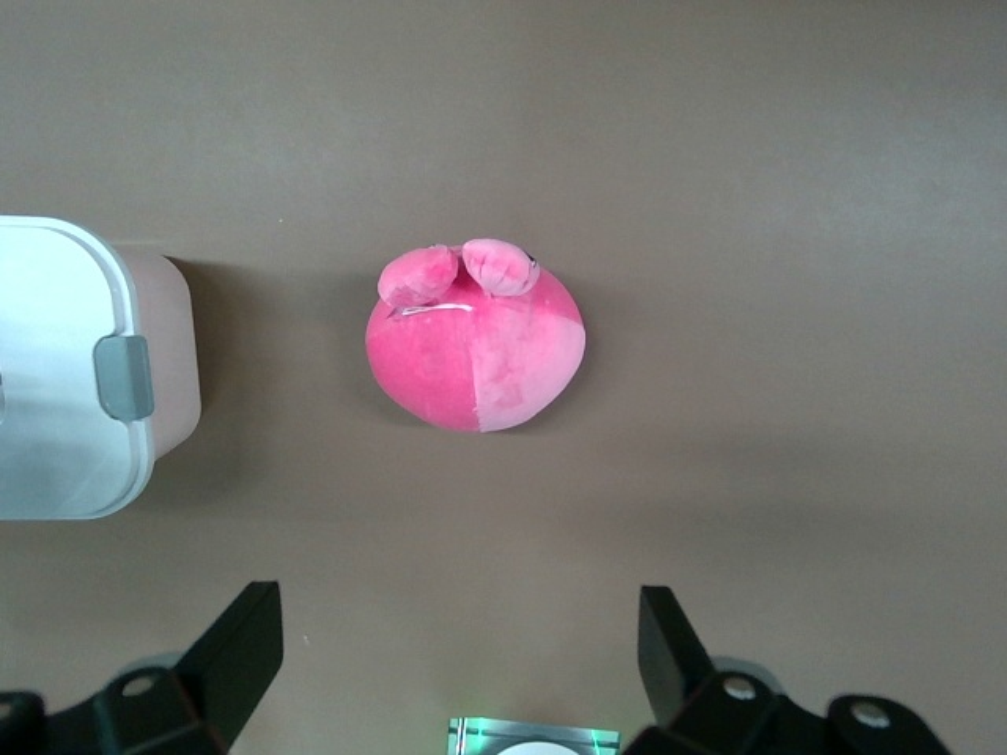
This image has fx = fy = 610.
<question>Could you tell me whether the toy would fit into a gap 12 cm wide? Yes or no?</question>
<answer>no</answer>
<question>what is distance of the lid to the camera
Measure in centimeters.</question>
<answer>45.0 cm</answer>
